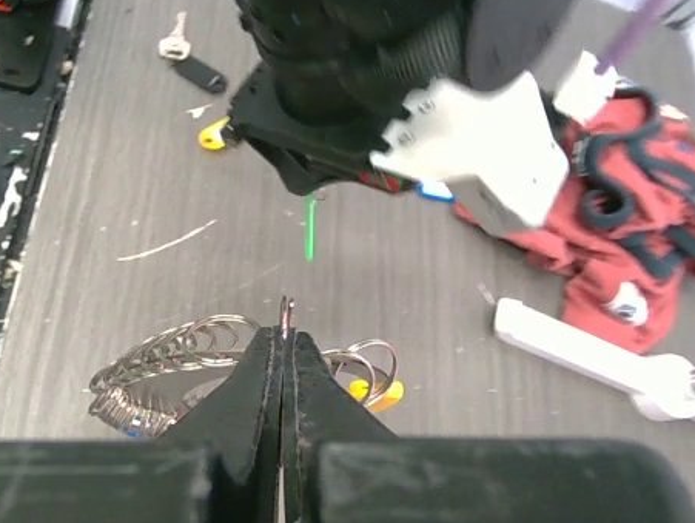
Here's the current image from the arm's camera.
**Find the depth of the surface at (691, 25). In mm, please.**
about 846 mm

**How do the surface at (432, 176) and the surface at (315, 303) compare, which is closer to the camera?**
the surface at (432, 176)

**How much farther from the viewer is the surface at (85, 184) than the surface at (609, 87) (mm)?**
about 178 mm

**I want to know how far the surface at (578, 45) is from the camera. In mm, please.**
about 724 mm

